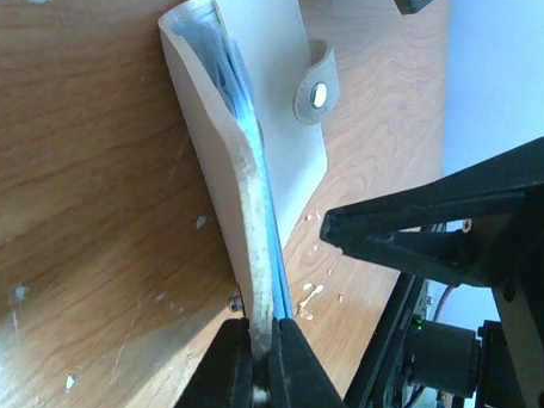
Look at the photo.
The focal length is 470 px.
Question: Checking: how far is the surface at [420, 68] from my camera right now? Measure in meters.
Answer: About 0.451m

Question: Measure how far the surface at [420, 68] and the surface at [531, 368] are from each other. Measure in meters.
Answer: About 0.349m

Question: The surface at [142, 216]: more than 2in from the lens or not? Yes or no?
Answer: Yes

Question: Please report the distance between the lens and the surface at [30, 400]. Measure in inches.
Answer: About 3.9in

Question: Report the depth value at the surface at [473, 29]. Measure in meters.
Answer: About 0.615m

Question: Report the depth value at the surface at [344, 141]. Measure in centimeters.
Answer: About 26.6cm

